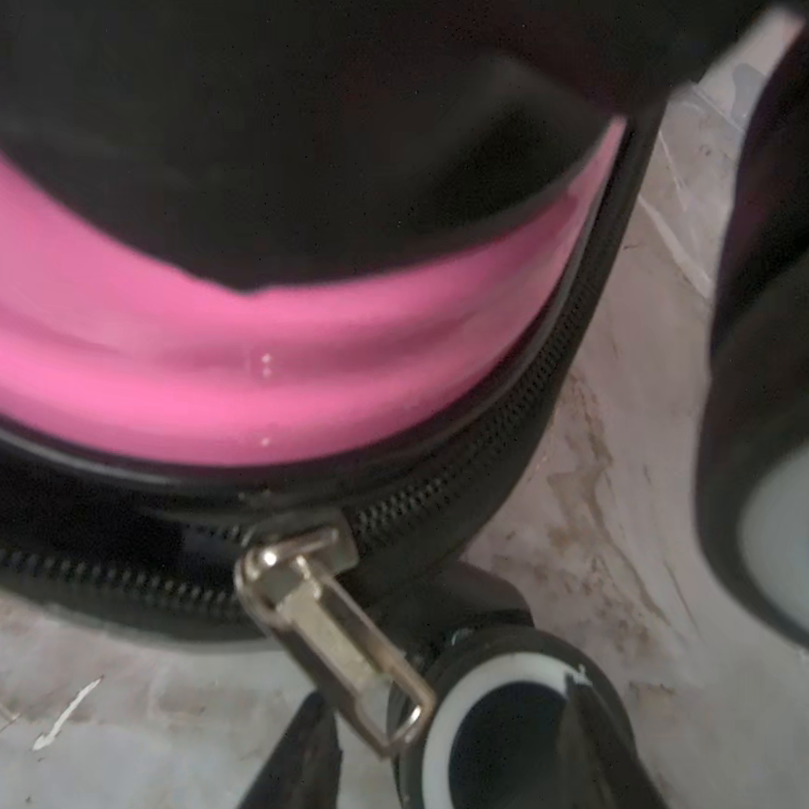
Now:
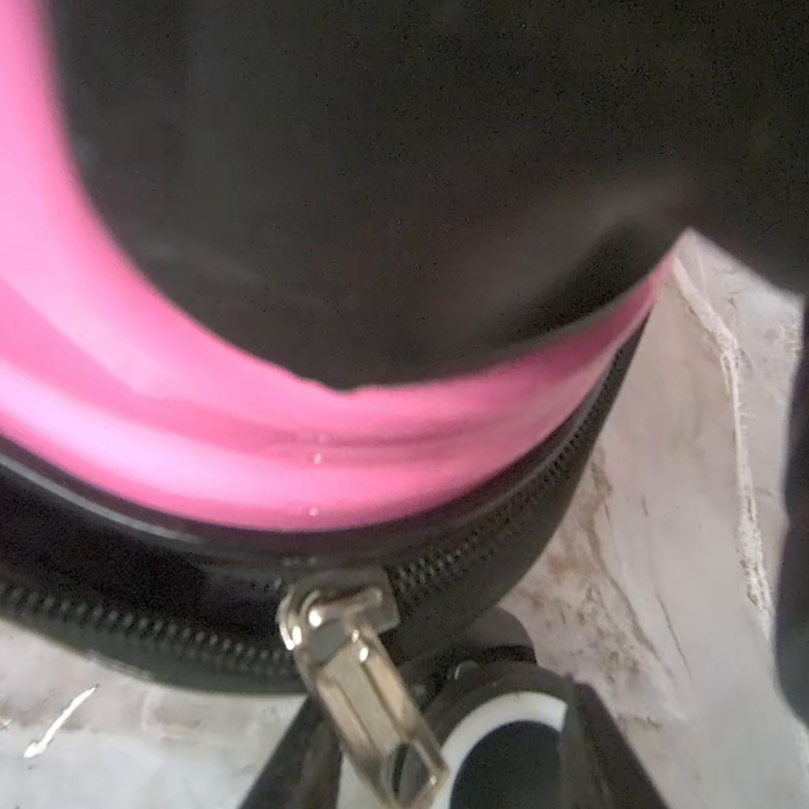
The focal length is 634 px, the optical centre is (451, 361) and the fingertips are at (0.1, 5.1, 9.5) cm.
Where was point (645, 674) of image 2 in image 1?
[656, 640]
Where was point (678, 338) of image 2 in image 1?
[673, 304]
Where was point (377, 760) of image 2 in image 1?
[350, 693]
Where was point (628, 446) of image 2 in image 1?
[626, 415]
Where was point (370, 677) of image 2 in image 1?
[330, 616]
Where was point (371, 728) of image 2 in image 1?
[337, 660]
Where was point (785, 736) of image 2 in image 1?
[806, 695]
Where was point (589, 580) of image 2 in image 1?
[593, 550]
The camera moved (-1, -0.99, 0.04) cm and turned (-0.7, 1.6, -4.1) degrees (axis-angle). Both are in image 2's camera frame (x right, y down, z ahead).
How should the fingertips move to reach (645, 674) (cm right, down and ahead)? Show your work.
Same point in image 1: (656, 640)
Lens distortion: small, but non-square pixels can throw off triangulation
Estimated depth ~ 22.0 cm
Right of the camera ~ 6.8 cm
Down from the camera ~ 10.1 cm
Offset = (right, down, depth) - fingertips = (6.8, 10.1, 22.0) - (0.1, 5.1, 9.5) = (6.7, 5.0, 12.5) cm
Between the fingers? no
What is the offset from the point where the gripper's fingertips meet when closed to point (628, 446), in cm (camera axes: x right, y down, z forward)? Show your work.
Same point in image 1: (626, 415)
Lens distortion: small, but non-square pixels can throw off triangulation
Estimated depth ~ 25.7 cm
Right of the camera ~ 7.2 cm
Down from the camera ~ 3.2 cm
Offset = (right, down, depth) - fingertips = (7.2, 3.2, 25.7) - (0.1, 5.1, 9.5) = (7.1, -1.9, 16.2) cm
Between the fingers? no
